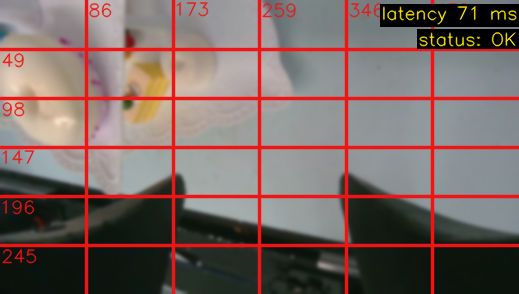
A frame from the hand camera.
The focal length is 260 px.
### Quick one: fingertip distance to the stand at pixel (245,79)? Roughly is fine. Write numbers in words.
Six inches.

